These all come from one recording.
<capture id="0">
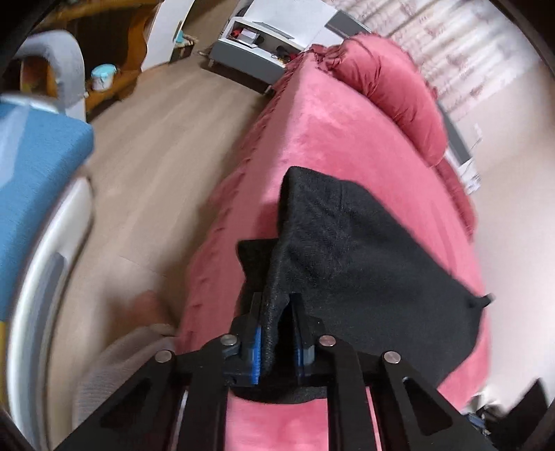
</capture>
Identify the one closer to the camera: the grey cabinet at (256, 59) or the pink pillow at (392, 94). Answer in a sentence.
Out of the grey cabinet at (256, 59) and the pink pillow at (392, 94), closest to the camera is the pink pillow.
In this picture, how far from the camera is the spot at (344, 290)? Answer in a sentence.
Along the camera's viewing axis, the spot at (344, 290) is 17.8 cm out.
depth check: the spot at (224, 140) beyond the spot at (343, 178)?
Yes.
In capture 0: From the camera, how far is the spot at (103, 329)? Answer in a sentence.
Judging by eye, the spot at (103, 329) is 41.1 cm from the camera.
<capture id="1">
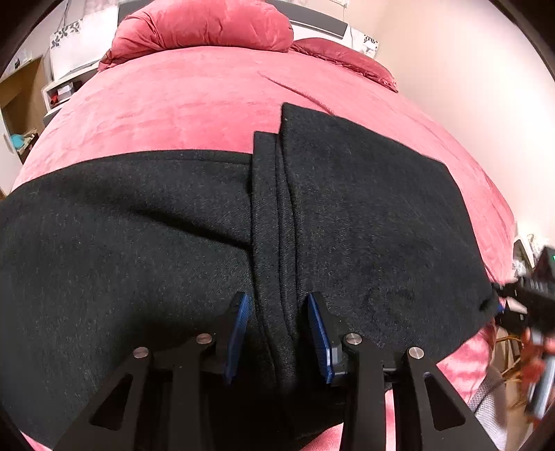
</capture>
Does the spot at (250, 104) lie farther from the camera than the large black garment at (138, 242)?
Yes.
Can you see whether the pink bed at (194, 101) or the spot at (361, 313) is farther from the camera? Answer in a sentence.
As for the pink bed at (194, 101) and the spot at (361, 313), the farther away is the pink bed at (194, 101).
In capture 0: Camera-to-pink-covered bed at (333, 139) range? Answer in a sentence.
From where the picture was taken, the pink-covered bed at (333, 139) is about 36.3 cm away.
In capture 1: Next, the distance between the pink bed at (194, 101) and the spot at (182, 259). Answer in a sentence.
The distance separating the pink bed at (194, 101) and the spot at (182, 259) is roughly 27.9 cm.
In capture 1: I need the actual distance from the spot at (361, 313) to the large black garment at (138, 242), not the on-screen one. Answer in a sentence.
Measured in 3D, the distance from the spot at (361, 313) to the large black garment at (138, 242) is 16.1 cm.
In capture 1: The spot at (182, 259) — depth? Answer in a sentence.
From where the picture was taken, the spot at (182, 259) is about 13.0 cm away.
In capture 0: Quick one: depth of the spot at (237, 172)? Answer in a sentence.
The range from the camera to the spot at (237, 172) is 46.9 cm.
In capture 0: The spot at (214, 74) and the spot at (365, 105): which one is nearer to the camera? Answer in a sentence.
From the camera's viewpoint, the closer of the spot at (214, 74) and the spot at (365, 105) is the spot at (365, 105).
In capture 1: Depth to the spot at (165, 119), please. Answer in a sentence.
The spot at (165, 119) appears at a camera distance of 22.9 cm.
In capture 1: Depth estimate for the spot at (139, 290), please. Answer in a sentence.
The camera is separated from the spot at (139, 290) by 11.4 cm.
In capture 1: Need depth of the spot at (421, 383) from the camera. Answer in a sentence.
The spot at (421, 383) appears at a camera distance of 4.7 cm.
